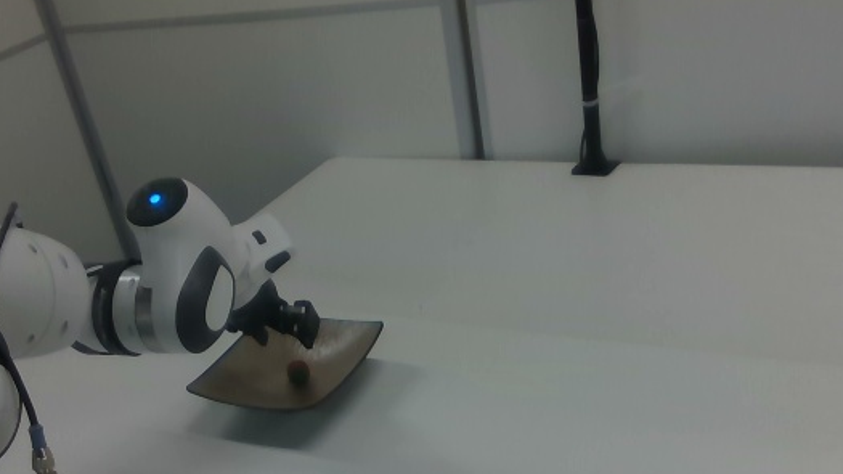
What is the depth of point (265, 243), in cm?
112.6
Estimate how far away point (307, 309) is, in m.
1.210
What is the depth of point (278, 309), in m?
1.202
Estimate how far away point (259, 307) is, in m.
1.169
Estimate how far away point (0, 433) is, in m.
0.652
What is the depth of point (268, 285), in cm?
117.8
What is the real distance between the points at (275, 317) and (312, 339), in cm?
8.4
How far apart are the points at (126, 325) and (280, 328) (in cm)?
26.0
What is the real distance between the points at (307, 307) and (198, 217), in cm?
23.3
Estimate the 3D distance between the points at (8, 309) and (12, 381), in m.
0.091
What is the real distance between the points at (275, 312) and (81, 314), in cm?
40.7
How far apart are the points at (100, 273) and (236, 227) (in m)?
0.180
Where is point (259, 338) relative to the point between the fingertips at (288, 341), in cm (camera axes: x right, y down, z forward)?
-3.8, -0.4, -1.0
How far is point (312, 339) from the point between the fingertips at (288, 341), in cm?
4.8
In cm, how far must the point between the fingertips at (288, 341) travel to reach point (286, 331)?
7.8
